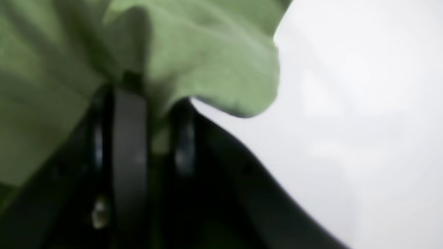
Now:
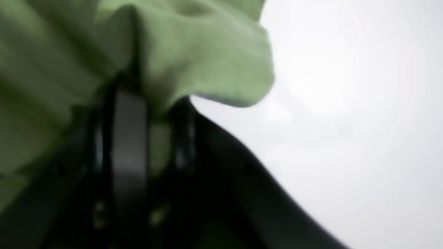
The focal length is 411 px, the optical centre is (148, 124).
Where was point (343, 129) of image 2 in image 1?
[372, 148]
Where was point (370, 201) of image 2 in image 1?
[408, 223]
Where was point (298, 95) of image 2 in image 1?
[318, 114]
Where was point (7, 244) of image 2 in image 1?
on the gripper
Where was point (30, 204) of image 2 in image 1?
on the gripper
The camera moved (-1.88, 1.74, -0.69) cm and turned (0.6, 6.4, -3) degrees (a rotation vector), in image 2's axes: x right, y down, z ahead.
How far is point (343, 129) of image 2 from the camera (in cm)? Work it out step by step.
In image 1: (372, 148)
Lens distortion: small
Corrected for the turn = (372, 148) rotated by (-0.6, -6.4, 3) degrees = (314, 161)
Disparity in y = 161 - 129 = 32 px
Pixels from centre = 161 - 124 = 37 px
Depth = (focal length × move down - pixels from centre × move ahead) / disparity = (411 × 1.74 - 37 × (-0.69)) / 32 = (715.14 - (-25.53)) / 32 = 740.67 / 32 = 23.1 cm
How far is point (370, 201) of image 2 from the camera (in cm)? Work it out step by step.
In image 1: (408, 223)
Lens distortion: small
Corrected for the turn = (408, 223) rotated by (-0.6, -6.4, 3) degrees = (343, 233)
Disparity in y = 233 - 201 = 32 px
Pixels from centre = 233 - 124 = 109 px
Depth = (focal length × move down - pixels from centre × move ahead) / disparity = (411 × 1.74 - 109 × (-0.69)) / 32 = (715.14 - (-75.21)) / 32 = 790.35 / 32 = 24.7 cm
